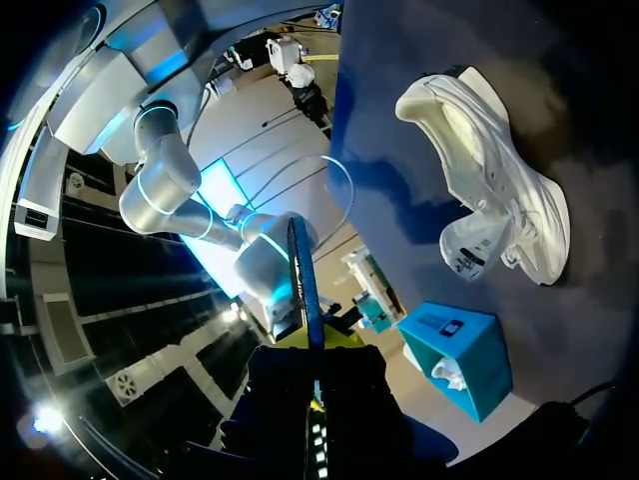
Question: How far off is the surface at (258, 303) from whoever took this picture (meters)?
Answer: 2.213 meters or so.

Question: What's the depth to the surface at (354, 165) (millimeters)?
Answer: 611 millimeters.

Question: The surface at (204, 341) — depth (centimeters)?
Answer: Somewhere near 395.8 centimeters.

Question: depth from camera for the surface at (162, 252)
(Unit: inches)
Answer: The surface at (162, 252) sits about 160.9 inches away.

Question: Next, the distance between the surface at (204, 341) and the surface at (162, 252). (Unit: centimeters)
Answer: roughly 232.9 centimeters

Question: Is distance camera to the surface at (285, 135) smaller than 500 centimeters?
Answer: yes

